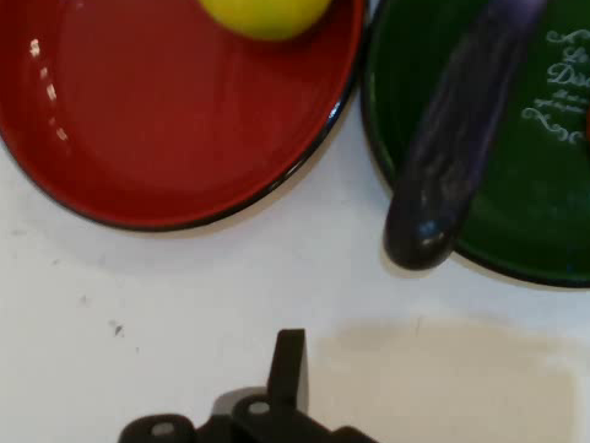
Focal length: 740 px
Query: Is pixel (233, 176) more than 19 cm from where the picture was taken?
A: Yes
B: No
Result: A
Query: How far is pixel (472, 190) from me, looking through this camera?
A: 35 cm
B: 77 cm
C: 168 cm
Result: A
Query: As seen in the photo, which lies farther from the camera: pixel (68, 157) or pixel (296, 23)?
A: pixel (68, 157)
B: pixel (296, 23)
Result: A
Query: What's the camera's distance to pixel (86, 277)?
A: 48 cm
B: 99 cm
Result: A
Query: Please identify which of pixel (98, 309) and pixel (517, 280) is nearest the camera.
A: pixel (98, 309)
B: pixel (517, 280)
Result: B
Query: What's the distance between pixel (472, 190) and pixel (86, 277)?
A: 54 cm
B: 26 cm
Result: B
Query: I need the actual distance from pixel (296, 23) to pixel (233, 176), not the on-screen one.
A: 7 cm
B: 21 cm
C: 14 cm
D: 10 cm
Result: D
